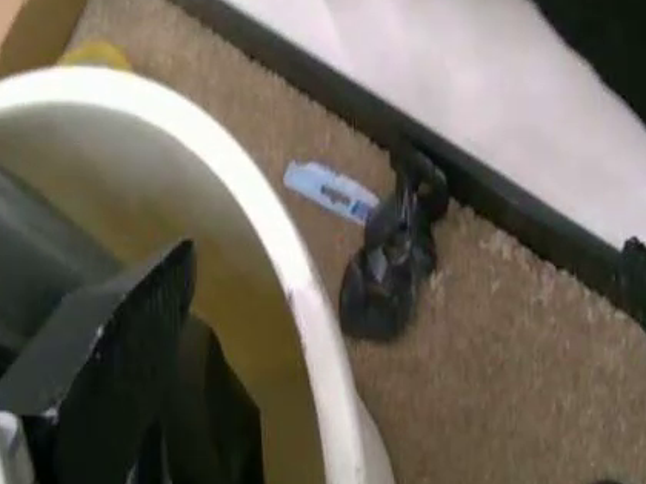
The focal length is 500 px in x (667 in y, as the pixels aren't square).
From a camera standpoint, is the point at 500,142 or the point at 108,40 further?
the point at 108,40

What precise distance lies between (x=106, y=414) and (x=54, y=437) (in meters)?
0.014

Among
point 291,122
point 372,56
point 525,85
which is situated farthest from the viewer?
point 291,122

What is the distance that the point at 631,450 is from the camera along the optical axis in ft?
1.100

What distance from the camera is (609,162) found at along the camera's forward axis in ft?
0.874

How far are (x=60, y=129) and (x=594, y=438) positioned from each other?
0.355 meters

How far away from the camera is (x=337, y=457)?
4.98 inches

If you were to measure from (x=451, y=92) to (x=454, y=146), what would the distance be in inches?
2.20

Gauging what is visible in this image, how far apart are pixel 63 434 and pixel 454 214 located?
37.7 cm

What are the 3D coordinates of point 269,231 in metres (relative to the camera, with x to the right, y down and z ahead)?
(-0.015, -0.002, 0.147)

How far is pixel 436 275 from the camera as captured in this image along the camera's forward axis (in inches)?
16.16

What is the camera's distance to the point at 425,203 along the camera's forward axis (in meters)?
0.409

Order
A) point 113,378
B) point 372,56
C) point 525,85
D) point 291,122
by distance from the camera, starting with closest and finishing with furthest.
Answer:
point 113,378, point 525,85, point 372,56, point 291,122

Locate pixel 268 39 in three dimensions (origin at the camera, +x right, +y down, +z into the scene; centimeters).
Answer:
(-5.0, -14.0, 46.6)

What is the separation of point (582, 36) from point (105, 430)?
184 millimetres

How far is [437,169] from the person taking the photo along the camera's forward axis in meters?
0.393

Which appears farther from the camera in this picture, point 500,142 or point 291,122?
point 291,122

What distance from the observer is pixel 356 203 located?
0.446m

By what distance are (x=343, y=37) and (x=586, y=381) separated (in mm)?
261

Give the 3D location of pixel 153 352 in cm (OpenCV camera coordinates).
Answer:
(-3.4, 1.7, 10.2)

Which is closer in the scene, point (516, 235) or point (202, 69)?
point (516, 235)

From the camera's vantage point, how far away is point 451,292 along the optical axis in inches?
15.88

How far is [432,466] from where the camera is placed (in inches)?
14.61
